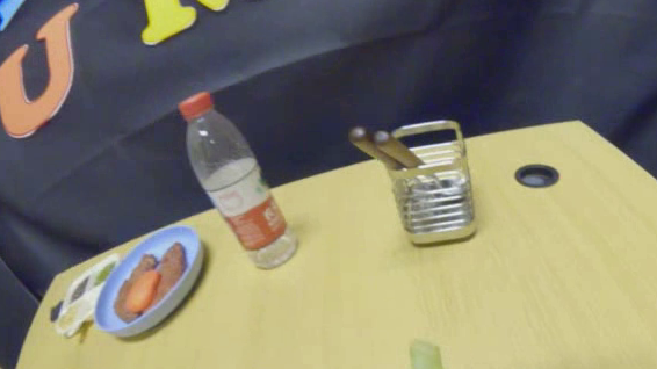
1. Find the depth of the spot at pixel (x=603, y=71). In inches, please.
Roughly 22.7in
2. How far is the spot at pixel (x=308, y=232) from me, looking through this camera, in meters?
Roughly 0.470m
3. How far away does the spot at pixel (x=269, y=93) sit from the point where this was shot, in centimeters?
Roughly 66.8cm
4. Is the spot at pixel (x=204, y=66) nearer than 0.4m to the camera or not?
No
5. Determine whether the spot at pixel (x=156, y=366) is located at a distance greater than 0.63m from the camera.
No
